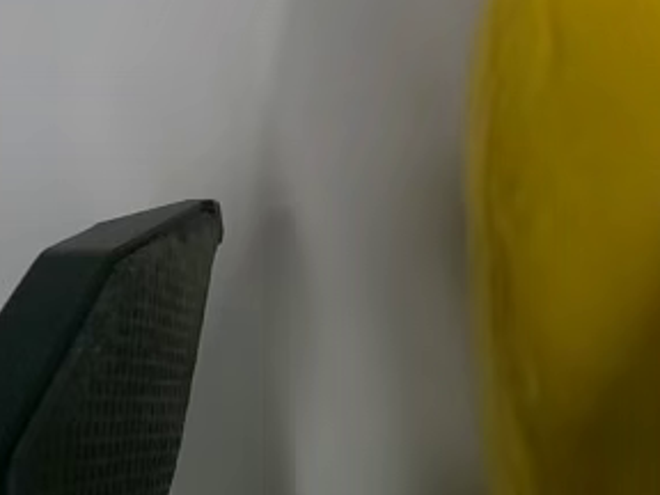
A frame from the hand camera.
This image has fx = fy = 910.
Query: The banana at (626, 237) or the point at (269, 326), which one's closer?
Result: the banana at (626, 237)
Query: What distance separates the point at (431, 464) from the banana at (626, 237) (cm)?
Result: around 4 cm
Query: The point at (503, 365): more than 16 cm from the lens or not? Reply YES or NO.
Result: NO
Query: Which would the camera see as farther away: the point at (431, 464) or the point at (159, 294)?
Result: the point at (431, 464)
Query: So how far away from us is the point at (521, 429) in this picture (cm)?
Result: around 9 cm
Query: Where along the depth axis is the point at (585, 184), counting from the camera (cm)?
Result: around 9 cm
